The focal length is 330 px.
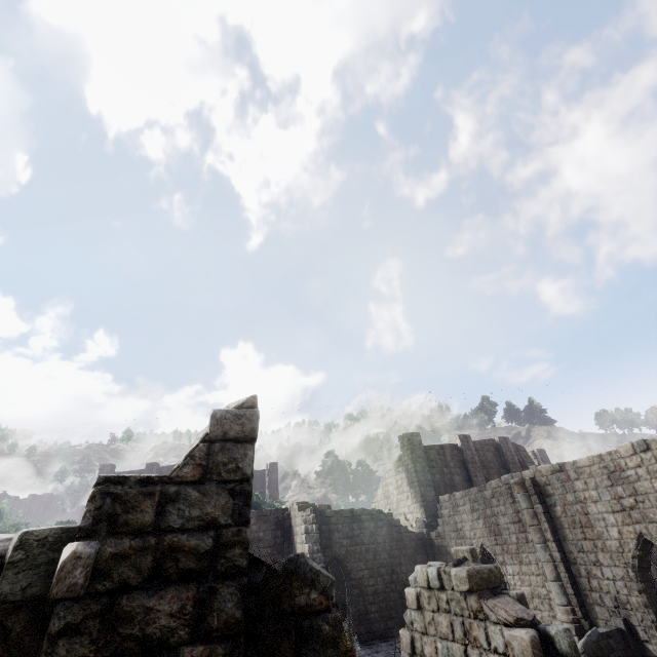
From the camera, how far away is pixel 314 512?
69.9 ft

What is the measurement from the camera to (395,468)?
90.3ft

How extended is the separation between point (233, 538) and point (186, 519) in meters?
0.43

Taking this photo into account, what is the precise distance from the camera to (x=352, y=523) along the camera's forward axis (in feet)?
70.9

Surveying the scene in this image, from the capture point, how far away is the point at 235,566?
270 cm

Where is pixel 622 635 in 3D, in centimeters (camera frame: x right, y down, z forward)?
(1017, 1063, 1136)

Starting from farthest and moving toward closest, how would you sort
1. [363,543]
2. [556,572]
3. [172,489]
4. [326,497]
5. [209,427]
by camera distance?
[326,497]
[363,543]
[556,572]
[209,427]
[172,489]

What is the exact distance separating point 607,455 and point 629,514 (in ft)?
6.62

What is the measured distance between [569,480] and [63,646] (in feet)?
57.2

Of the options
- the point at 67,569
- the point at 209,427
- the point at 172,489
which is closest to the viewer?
the point at 67,569

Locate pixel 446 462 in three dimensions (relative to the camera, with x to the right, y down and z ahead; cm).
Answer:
(942, 1074, 2633)

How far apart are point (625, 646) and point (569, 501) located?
4.44 metres

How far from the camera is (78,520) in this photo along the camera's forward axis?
73.1 meters

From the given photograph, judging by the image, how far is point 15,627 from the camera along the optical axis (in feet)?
7.72

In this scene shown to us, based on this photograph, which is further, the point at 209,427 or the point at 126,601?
the point at 209,427

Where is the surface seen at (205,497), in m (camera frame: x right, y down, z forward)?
(-1.08, 1.49, 2.90)

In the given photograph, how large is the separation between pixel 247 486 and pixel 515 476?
58.0ft

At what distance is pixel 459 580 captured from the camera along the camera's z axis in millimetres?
6398

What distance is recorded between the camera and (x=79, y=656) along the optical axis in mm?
2174

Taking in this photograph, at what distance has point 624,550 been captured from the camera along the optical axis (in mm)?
11898

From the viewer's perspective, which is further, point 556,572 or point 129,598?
point 556,572

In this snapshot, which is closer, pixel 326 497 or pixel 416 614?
pixel 416 614

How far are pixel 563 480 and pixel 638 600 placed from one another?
13.3 feet
